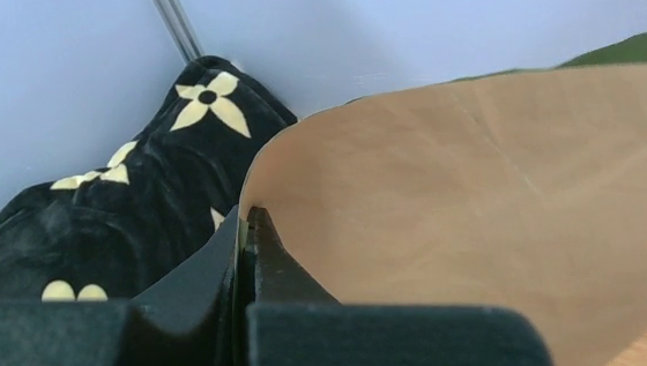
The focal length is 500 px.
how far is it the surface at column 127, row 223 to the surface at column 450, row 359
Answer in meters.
It's about 0.668 m.
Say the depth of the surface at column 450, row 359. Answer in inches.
Roughly 1.3 in.
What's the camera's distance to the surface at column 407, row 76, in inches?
Approximately 28.1 in.
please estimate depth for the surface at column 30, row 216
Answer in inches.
About 25.3 in.
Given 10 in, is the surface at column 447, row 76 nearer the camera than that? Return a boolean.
False
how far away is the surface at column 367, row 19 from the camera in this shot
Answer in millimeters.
Around 680 mm.
